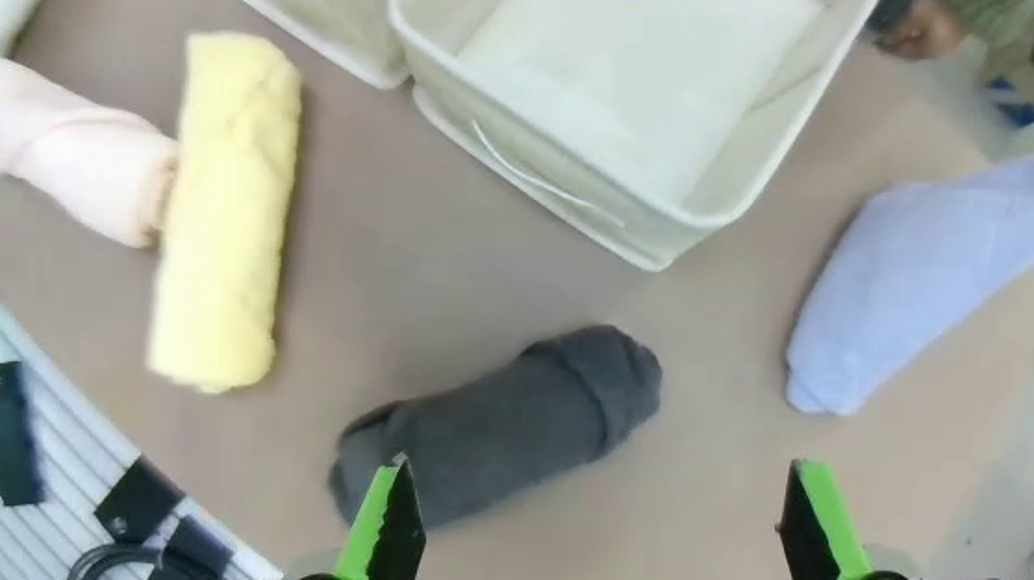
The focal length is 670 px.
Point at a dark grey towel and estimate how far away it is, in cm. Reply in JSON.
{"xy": [554, 410], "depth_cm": 37.3}
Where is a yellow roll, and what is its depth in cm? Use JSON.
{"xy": [212, 345], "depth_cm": 34.9}
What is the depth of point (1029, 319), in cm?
51.7
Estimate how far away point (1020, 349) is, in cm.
51.3
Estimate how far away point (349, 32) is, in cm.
39.1
